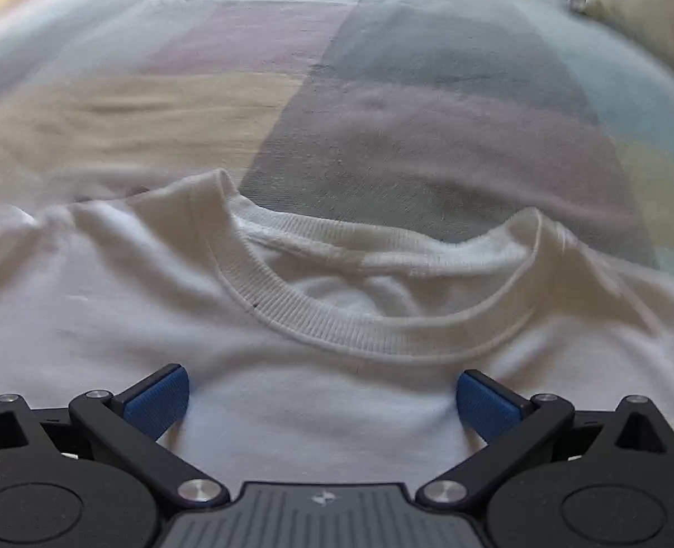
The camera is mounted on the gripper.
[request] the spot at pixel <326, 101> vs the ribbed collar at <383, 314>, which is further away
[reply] spot at pixel <326, 101>
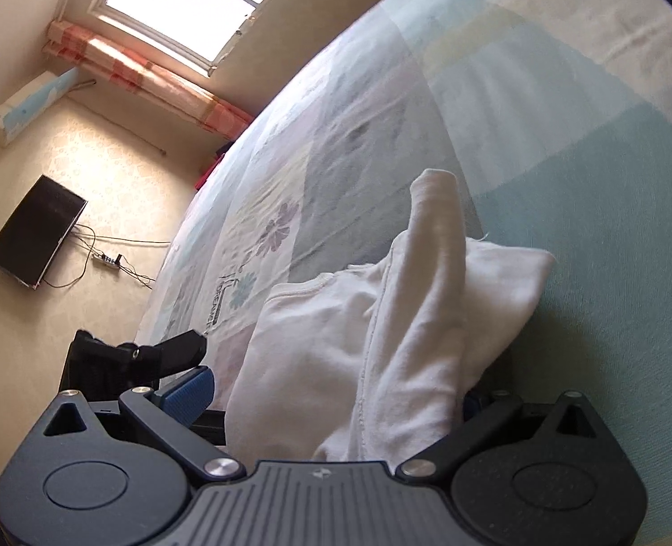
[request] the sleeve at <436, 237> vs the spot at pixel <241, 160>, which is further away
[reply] spot at pixel <241, 160>
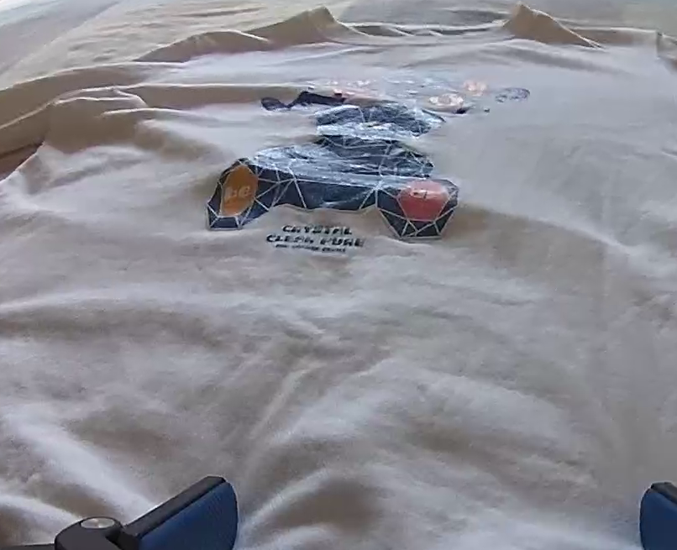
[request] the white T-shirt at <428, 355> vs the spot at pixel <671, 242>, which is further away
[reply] spot at pixel <671, 242>
